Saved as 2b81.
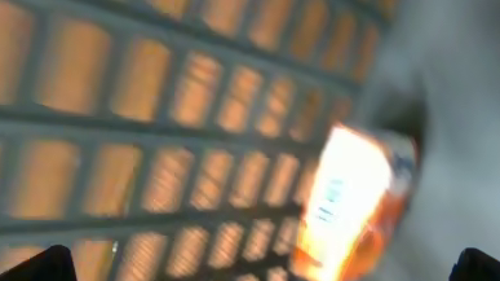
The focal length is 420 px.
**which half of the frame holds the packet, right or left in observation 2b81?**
right

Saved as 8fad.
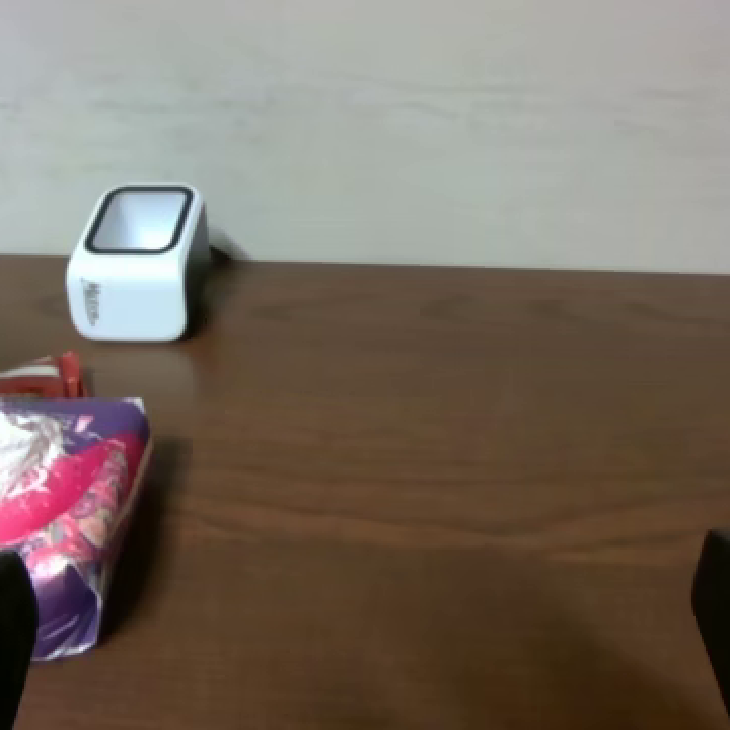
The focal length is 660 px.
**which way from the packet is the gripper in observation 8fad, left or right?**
right

